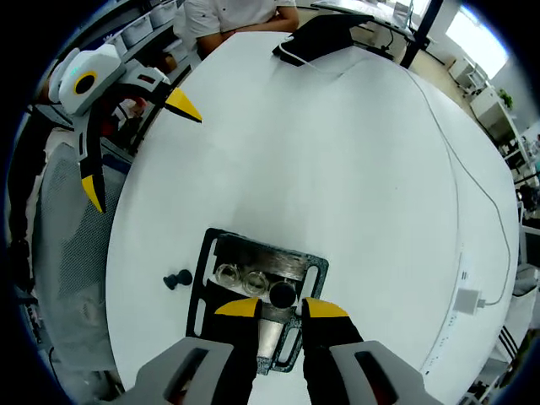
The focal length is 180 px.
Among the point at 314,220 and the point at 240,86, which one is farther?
the point at 240,86

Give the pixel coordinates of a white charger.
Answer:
[466,299]

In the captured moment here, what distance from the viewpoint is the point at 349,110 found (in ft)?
0.720

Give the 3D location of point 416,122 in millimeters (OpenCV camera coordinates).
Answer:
(250, -165, 219)

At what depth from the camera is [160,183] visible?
0.203 meters

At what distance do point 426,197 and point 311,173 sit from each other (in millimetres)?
180

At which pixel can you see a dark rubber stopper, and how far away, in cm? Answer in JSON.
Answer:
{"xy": [283, 294], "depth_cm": 11.8}

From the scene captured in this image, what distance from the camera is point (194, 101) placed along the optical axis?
0.753 feet

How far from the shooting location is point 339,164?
0.665ft

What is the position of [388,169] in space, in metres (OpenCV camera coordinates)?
(0.148, -0.060, 0.202)

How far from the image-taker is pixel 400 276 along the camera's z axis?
0.177 meters

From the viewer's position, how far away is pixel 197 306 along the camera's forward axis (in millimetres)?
172

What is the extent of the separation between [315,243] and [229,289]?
101 millimetres

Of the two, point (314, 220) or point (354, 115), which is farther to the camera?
point (354, 115)

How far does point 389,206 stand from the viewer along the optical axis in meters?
0.193

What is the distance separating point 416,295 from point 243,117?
0.344 metres

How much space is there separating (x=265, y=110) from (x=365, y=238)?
211 mm

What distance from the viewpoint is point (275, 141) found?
210 mm
